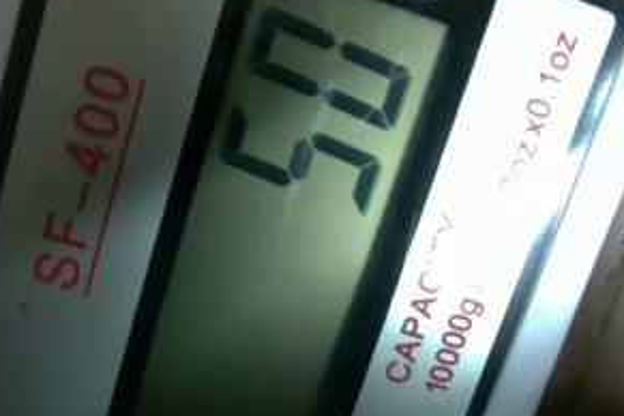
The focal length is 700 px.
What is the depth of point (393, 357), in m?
0.077
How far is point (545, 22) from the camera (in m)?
0.071
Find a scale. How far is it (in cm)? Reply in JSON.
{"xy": [174, 140], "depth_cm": 7.0}
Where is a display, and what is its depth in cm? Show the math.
Position in the image: (335, 56)
Opposite edges: (191, 206), (368, 258)
Apparent span = √((368 − 191)² + (258 − 206)²) = 184 px
True span ≈ 1.9 cm
Depth = focal length × true span ÷ apparent span = 700 × 1.9 ÷ 184 = 7.2 cm
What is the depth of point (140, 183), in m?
0.070
